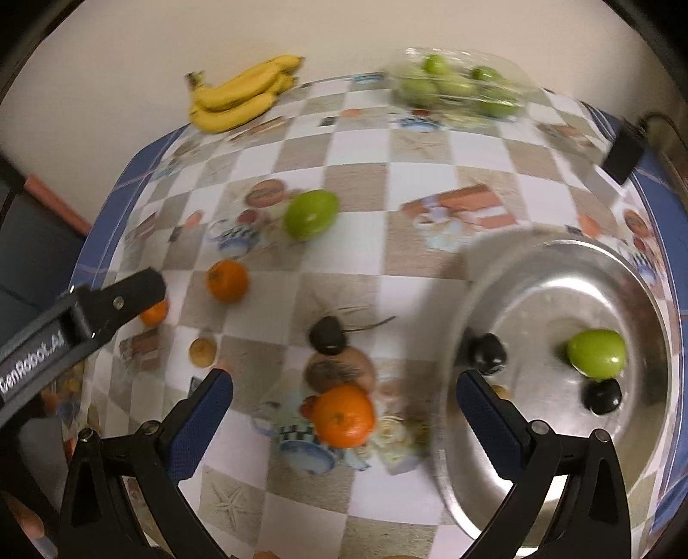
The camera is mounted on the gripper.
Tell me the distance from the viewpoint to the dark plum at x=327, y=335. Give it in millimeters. ~176 millimeters
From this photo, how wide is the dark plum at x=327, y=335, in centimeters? ~2.4 centimeters
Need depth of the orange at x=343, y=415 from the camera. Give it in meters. ~0.141 meters
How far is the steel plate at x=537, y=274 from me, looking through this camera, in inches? ~6.2 inches
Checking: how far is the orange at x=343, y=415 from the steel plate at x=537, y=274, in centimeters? ~16.9 centimeters
